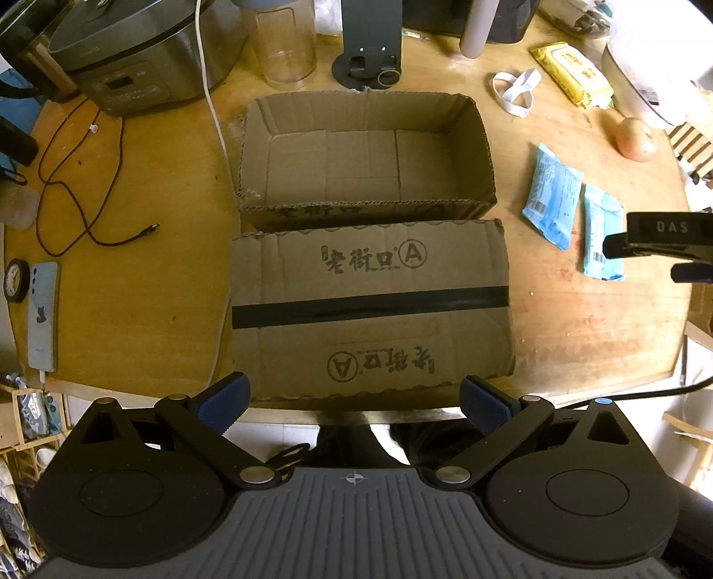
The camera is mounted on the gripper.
i need the depth for the point at x=282, y=405
Measure in centimeters. No need to be exact.
=> Roughly 32cm from the viewpoint.
So how far away from us is the point at x=159, y=330 in this picture? Measure in centimeters. No need to be exact.
=> About 33cm.
What's the depth of the point at x=202, y=353 in this frame? Measure in centimeters. No need to be exact.
=> About 32cm from the camera.
The point at x=202, y=353 from the point at x=282, y=405, distance? Measure in centimeters. No need to be exact.
=> Roughly 10cm.
Say whether the point at x=91, y=277 sits closer to the lens than the point at x=264, y=47 does. Reply YES or NO.
=> NO.
distance camera the point at x=160, y=360
Measure in centimeters. No need to be exact.
=> About 32cm.
Taking depth into account, what's the distance between the point at x=264, y=47 and the point at x=91, y=277? Measure in centimeters. No need to be exact.
=> It's about 35cm.
